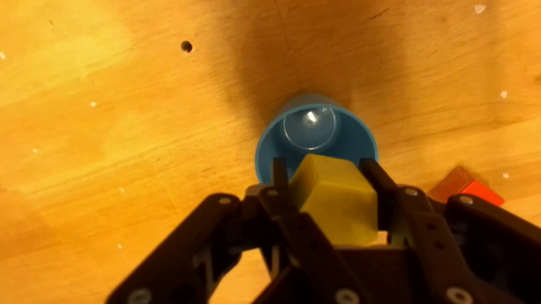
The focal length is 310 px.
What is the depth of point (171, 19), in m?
0.259
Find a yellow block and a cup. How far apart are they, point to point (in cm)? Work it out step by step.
Yellow block: at (333, 193), depth ~ 13.4 cm
Cup: at (314, 128), depth ~ 26.6 cm
Offset in the image plane ~ 4.0 cm
Depth offset = 26.6 - 13.4 = 13.2 cm
Total distance = sqrt(offset in the image plane**2 + depth offset**2) = sqrt(4.0**2 + 13.2**2) = 13.8 cm
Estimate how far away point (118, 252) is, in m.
0.354
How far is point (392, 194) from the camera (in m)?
0.132
